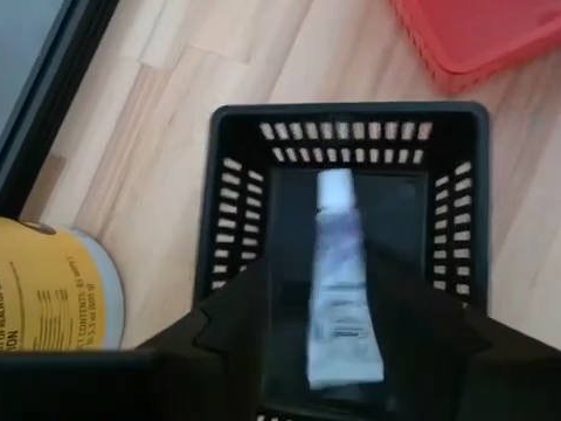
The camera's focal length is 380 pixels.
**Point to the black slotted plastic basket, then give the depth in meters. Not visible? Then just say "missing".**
(x=345, y=129), 0.174 metres

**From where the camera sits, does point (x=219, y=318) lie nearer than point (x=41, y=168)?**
Yes.

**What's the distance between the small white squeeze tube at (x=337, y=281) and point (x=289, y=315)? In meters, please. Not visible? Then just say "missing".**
~0.036 metres.

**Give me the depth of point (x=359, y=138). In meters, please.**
~0.172 metres.

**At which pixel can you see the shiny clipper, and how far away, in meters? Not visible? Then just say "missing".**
missing

